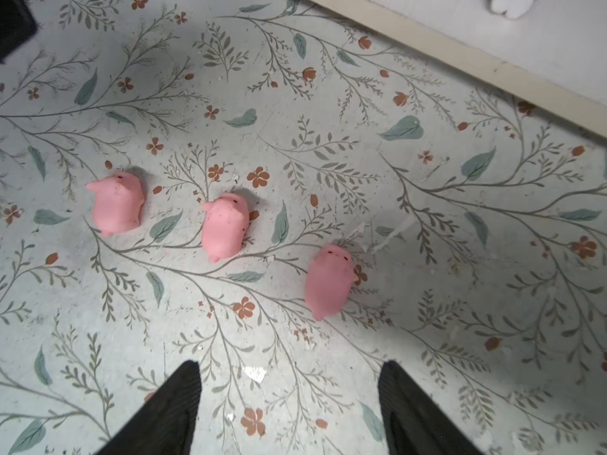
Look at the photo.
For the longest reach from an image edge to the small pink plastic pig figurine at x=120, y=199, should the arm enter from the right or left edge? right
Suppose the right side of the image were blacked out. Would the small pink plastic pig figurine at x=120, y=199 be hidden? no
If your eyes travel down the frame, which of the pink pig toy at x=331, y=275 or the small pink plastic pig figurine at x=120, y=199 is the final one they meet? the pink pig toy
